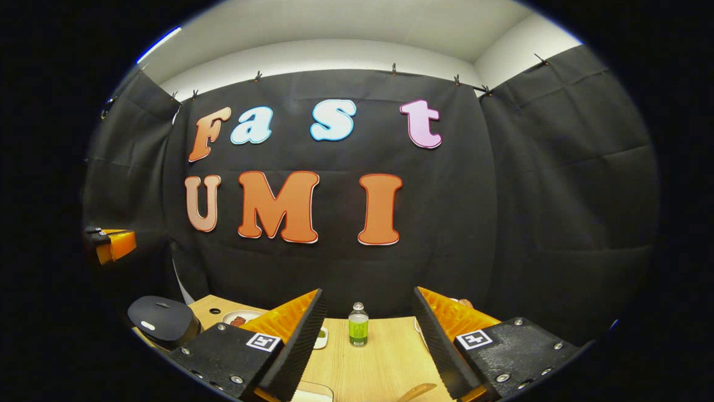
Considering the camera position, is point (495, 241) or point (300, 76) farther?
point (300, 76)

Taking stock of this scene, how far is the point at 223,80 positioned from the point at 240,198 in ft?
3.32

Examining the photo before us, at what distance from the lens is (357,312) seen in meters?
0.48

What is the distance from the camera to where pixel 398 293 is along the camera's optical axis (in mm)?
714

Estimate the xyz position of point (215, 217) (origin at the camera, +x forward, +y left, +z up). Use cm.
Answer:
(76.0, 67.1, -8.6)

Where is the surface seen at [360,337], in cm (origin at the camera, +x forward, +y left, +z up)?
(45.5, -0.4, -45.7)

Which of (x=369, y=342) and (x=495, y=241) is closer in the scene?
(x=369, y=342)

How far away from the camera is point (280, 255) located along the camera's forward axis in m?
0.74

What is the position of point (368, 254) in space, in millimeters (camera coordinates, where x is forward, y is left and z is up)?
(735, -42, -230)

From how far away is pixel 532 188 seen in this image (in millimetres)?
570

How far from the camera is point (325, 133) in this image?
78.2cm

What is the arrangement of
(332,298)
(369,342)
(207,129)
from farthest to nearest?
(207,129) > (332,298) > (369,342)

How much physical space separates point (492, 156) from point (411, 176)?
0.48 meters

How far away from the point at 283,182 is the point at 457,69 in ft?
4.59

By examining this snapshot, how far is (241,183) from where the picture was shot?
76.5cm

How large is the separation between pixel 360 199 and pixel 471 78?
49.91 inches

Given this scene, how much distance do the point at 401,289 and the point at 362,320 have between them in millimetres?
295

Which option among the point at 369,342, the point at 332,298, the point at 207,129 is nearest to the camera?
the point at 369,342

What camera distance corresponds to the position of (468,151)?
799mm

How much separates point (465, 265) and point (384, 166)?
590mm

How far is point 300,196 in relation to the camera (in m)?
0.76

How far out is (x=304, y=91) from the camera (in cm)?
80.7

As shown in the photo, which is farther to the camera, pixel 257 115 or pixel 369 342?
pixel 257 115
